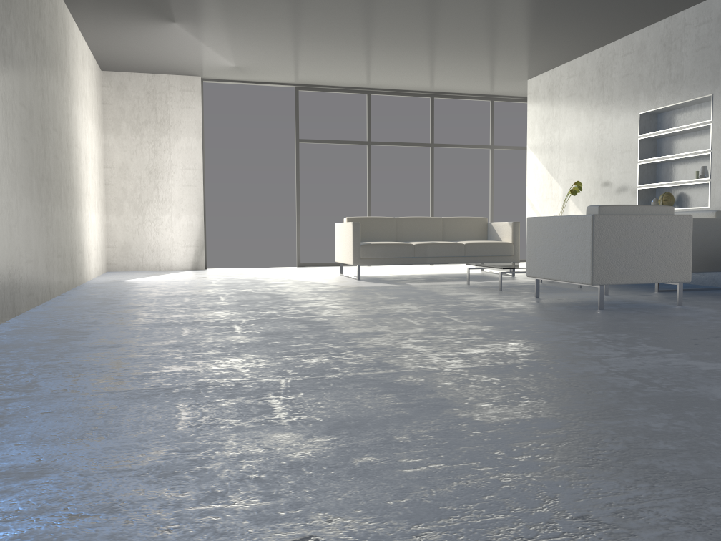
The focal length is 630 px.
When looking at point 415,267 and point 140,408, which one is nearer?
point 140,408

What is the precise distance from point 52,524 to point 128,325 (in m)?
2.41

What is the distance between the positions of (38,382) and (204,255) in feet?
20.7

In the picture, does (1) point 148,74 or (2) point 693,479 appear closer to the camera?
(2) point 693,479

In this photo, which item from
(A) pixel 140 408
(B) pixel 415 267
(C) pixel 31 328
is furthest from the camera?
(B) pixel 415 267

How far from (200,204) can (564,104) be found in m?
4.74

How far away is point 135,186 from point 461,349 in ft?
21.2

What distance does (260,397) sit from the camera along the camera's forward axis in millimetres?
1910

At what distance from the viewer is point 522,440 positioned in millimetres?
1506

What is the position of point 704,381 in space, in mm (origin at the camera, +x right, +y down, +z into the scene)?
(1133, 364, 2084)

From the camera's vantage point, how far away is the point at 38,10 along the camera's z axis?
14.9 ft

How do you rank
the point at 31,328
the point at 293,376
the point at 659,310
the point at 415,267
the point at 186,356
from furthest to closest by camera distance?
the point at 415,267, the point at 659,310, the point at 31,328, the point at 186,356, the point at 293,376

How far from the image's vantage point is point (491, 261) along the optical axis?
6.81 m

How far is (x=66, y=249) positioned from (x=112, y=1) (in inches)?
86.2

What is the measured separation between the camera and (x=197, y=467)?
134cm

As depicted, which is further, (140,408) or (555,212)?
(555,212)

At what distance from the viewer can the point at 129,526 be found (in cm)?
108

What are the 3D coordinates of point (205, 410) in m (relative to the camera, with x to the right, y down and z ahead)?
(-0.43, 0.39, 1.78)

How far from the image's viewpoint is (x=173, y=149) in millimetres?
8154

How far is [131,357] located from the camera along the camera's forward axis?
253 centimetres

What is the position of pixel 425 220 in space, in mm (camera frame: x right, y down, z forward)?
(745, -565, 7213)

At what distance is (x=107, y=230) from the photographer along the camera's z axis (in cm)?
801

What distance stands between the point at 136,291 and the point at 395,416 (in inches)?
163
